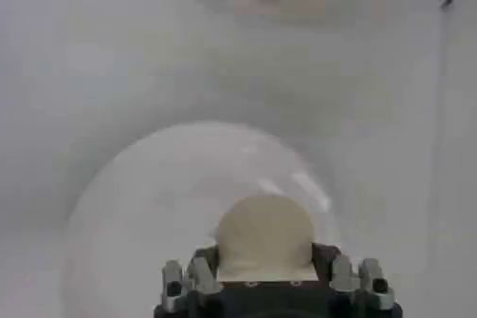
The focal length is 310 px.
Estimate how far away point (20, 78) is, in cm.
29.9
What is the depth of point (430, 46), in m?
0.464
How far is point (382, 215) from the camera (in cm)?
43.2
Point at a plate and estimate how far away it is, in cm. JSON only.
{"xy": [127, 237], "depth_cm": 32.2}
